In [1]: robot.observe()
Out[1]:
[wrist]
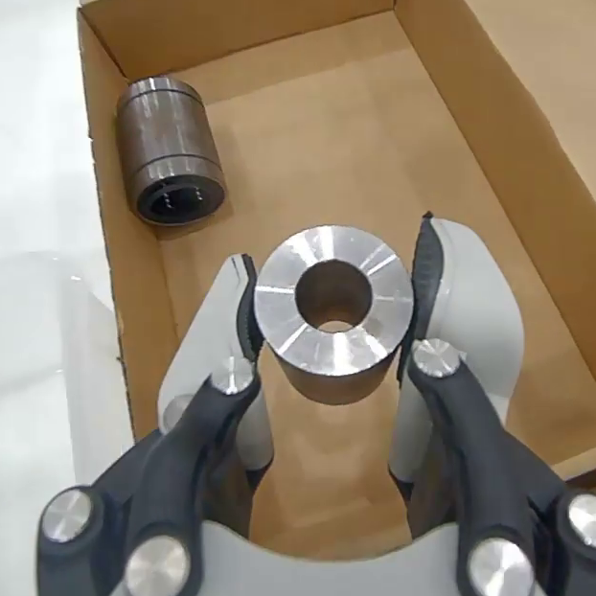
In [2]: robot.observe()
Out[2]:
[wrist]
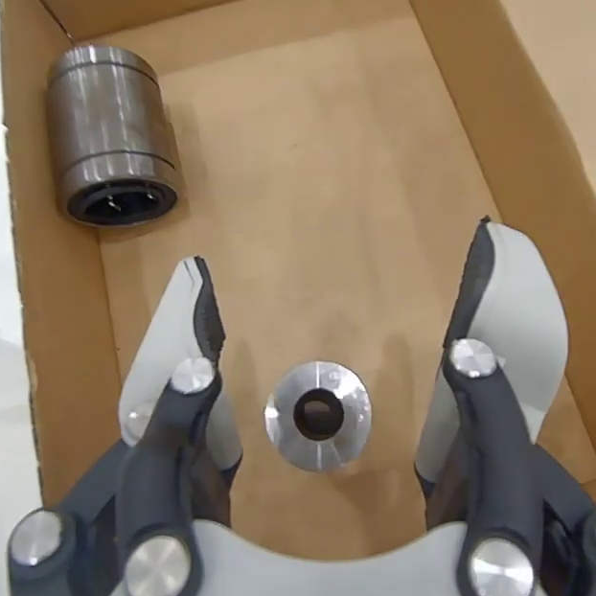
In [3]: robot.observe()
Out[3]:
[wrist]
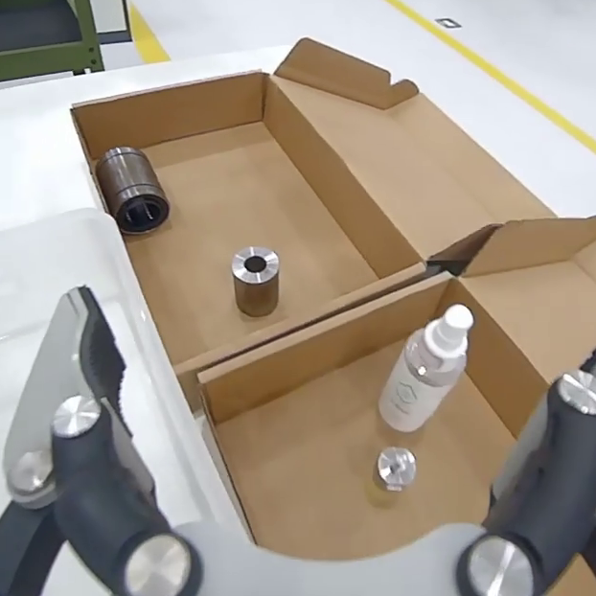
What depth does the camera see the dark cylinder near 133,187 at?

16 inches.

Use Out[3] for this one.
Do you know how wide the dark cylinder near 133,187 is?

2 inches.

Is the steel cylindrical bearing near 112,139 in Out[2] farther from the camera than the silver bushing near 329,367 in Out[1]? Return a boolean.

True

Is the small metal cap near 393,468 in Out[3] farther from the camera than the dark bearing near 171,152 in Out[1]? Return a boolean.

True

